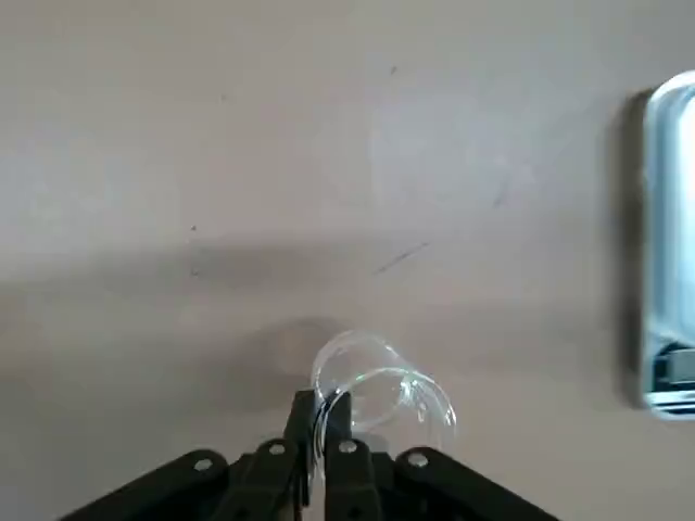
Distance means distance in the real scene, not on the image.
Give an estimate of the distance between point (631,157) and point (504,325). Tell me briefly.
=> About 127 millimetres apart.
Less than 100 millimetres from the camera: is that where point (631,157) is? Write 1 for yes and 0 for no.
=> 0
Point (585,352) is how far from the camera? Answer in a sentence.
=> The camera is 268 millimetres from point (585,352).
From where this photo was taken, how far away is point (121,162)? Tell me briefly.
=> Somewhere near 256 millimetres.
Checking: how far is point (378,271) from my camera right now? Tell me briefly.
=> Approximately 264 millimetres.
